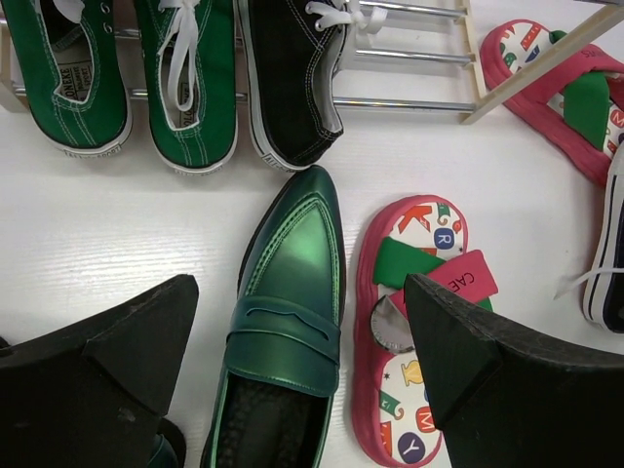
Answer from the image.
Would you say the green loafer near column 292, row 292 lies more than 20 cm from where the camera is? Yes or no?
yes
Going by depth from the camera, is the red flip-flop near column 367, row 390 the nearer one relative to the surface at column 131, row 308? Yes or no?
no
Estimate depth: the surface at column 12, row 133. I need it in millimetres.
322 mm
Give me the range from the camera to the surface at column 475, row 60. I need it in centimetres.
42.8 cm
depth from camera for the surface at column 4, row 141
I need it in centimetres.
31.9 cm
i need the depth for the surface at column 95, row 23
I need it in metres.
0.262 m
